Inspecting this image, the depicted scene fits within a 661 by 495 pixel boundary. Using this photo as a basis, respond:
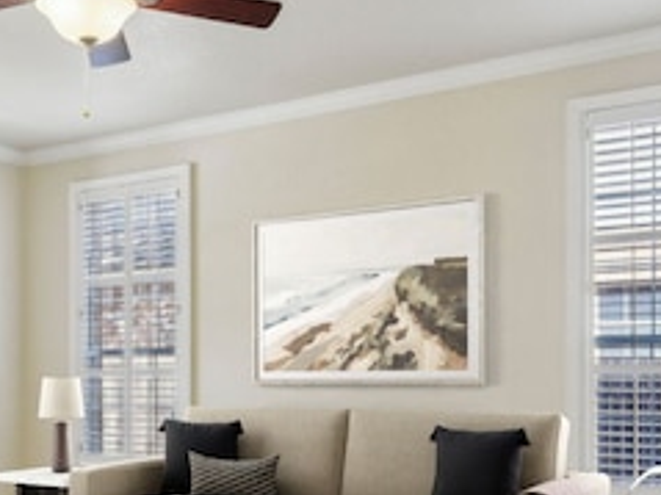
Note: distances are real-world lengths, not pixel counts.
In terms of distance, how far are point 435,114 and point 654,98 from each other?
1043 millimetres

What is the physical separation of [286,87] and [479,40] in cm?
110

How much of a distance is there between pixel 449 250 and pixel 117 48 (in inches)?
84.5

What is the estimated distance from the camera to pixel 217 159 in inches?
225

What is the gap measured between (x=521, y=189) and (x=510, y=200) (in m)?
0.07

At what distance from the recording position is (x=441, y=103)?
5021 millimetres

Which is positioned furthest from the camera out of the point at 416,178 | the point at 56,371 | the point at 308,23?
the point at 56,371

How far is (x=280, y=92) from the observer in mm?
5258

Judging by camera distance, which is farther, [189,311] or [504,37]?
[189,311]

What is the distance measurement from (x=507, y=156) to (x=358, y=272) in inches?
37.4

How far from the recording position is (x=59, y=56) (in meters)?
4.59

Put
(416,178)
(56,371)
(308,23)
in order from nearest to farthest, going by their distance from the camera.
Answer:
1. (308,23)
2. (416,178)
3. (56,371)

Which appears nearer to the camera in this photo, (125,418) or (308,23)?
(308,23)

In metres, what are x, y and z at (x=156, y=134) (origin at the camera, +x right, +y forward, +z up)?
(-1.08, 5.92, 0.68)

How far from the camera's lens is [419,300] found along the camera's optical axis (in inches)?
193

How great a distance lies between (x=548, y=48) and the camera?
4698 millimetres

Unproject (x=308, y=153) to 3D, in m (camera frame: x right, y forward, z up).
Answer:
(-0.14, 5.40, 0.50)

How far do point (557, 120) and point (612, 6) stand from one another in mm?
637

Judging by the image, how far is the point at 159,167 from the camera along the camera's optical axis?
590cm

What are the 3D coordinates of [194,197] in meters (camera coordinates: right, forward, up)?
(-0.82, 5.74, 0.29)

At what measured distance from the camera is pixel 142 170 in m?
5.97

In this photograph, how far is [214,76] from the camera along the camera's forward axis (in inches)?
195

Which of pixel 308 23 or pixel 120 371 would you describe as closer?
pixel 308 23
